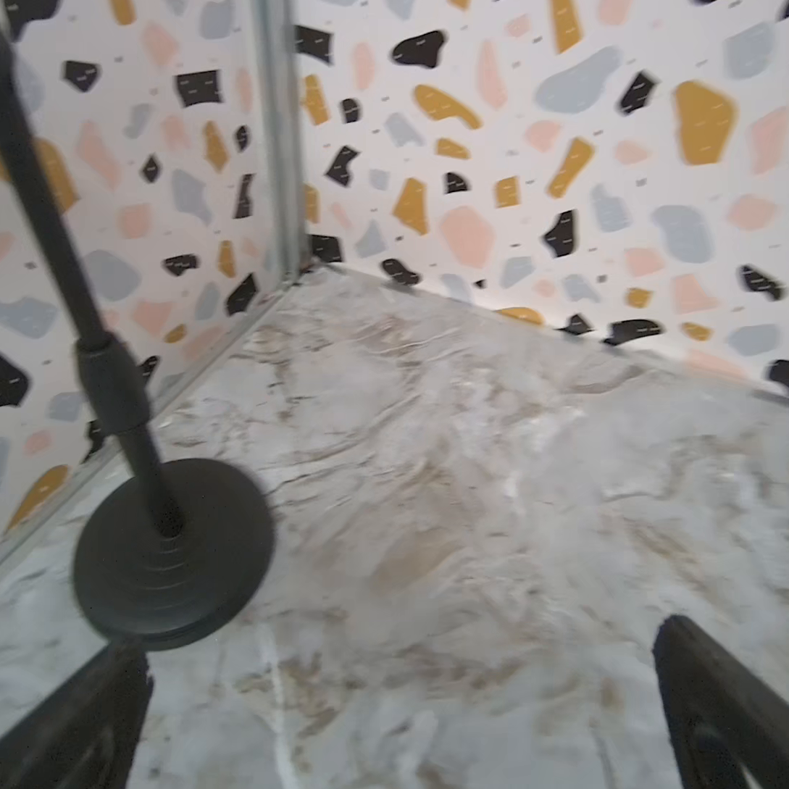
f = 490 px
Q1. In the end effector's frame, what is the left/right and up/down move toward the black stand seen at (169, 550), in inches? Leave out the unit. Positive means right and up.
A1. (-4.8, -4.8)

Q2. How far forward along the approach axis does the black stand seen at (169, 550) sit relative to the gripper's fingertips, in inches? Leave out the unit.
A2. 5.8

